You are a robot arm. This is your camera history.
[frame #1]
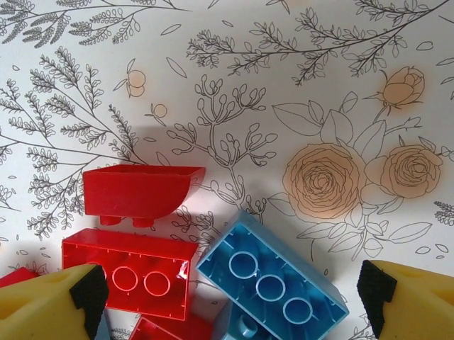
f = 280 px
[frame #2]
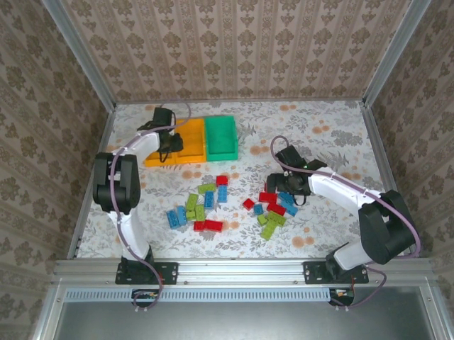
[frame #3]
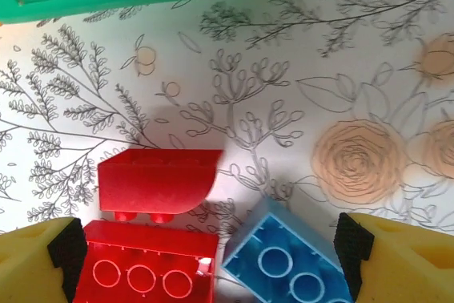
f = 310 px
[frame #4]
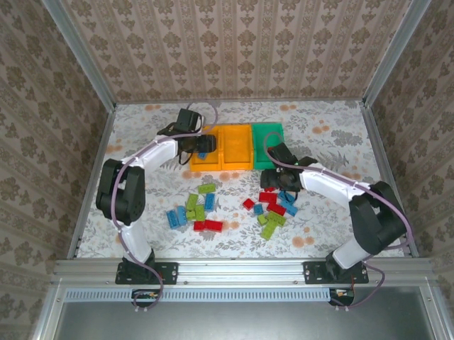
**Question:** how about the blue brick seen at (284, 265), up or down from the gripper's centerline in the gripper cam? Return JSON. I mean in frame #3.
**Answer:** {"value": "down"}

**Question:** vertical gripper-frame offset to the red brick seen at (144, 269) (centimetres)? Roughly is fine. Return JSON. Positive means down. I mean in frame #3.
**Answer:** {"down_cm": 5}

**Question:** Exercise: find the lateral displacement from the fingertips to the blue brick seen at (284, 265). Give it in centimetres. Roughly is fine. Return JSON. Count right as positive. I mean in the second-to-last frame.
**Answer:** {"right_cm": 3}

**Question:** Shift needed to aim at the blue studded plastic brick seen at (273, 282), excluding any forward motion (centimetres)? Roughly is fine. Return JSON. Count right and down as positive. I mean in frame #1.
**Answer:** {"right_cm": 2, "down_cm": 3}

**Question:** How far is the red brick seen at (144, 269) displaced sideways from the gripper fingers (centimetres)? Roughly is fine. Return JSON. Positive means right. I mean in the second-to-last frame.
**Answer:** {"right_cm": -3}

